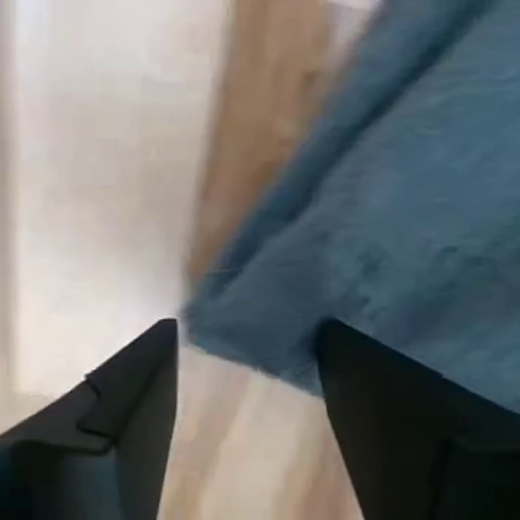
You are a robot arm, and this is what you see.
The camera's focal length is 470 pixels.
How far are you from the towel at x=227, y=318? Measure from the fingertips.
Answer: About 15 millimeters
